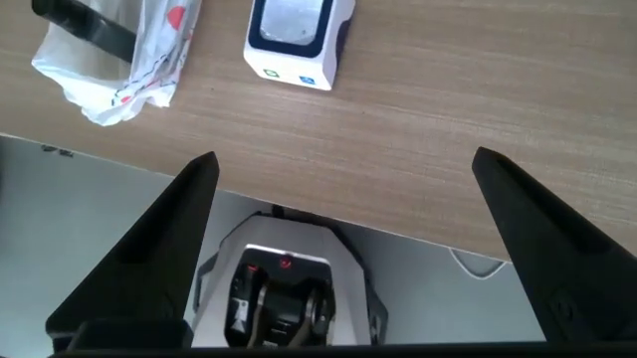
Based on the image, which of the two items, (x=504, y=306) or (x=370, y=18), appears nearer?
(x=370, y=18)

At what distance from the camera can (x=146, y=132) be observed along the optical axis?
1.451 feet

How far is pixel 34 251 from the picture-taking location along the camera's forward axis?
144.3cm

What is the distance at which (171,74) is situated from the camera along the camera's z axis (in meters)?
0.405

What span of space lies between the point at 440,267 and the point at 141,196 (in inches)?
46.23

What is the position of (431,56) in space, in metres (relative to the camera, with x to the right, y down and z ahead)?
(0.126, -0.135, 0.359)

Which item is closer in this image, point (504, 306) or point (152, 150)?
point (152, 150)

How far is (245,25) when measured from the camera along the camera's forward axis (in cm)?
41.7

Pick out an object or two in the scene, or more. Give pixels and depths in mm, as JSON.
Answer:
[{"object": "scanner", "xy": [297, 40], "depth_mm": 335}]

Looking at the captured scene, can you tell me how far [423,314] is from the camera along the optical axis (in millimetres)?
1043

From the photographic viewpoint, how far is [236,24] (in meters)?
0.421

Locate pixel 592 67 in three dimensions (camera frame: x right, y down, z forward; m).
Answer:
(0.273, -0.111, 0.321)

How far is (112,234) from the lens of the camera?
1.354 m

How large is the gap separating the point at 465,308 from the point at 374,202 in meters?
0.856

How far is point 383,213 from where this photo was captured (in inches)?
14.18

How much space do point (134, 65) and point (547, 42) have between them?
45.3 centimetres

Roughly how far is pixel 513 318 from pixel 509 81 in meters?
0.922

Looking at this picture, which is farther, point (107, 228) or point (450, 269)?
point (107, 228)
